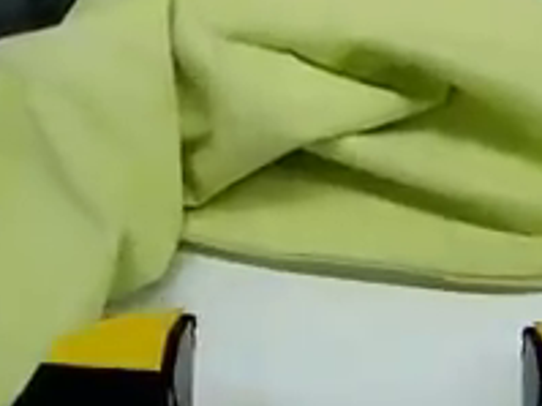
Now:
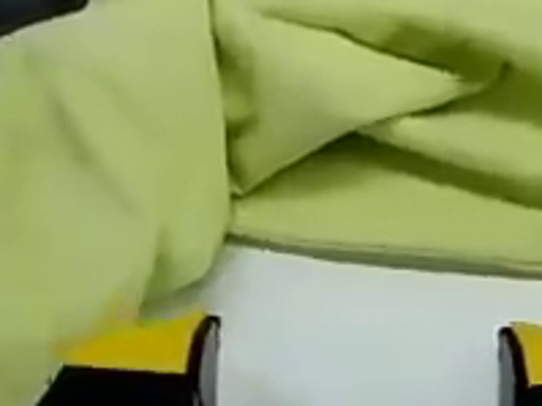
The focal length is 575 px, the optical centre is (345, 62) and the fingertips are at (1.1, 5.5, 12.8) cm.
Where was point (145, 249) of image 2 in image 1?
[107, 256]
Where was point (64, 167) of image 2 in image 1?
[35, 176]
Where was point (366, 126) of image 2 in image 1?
[312, 144]
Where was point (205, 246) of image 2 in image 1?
[162, 253]
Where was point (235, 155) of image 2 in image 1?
[190, 168]
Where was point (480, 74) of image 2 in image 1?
[427, 96]
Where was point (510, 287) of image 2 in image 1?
[447, 299]
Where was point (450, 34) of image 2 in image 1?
[401, 56]
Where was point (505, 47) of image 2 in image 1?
[451, 69]
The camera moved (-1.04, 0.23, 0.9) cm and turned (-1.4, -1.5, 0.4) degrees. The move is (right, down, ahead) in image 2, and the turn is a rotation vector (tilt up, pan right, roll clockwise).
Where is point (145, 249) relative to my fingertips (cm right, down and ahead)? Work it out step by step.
Match in image 1: (107, 256)
Lens distortion: too large to triangulate
Estimated depth ≈ 13.7 cm
Right of the camera ≈ -5.2 cm
Down from the camera ≈ 4.9 cm
Offset = (right, down, depth) − fingertips = (-5.2, 4.9, 13.7) − (1.1, 5.5, 12.8) = (-6.3, -0.6, 0.9) cm
Between the fingers? no
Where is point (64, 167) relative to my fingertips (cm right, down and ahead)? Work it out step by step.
Match in image 1: (35, 176)
Lens distortion: too large to triangulate
Estimated depth ≈ 15.4 cm
Right of the camera ≈ -8.4 cm
Down from the camera ≈ 3.1 cm
Offset = (right, down, depth) − fingertips = (-8.4, 3.1, 15.4) − (1.1, 5.5, 12.8) = (-9.5, -2.4, 2.6) cm
Between the fingers? no
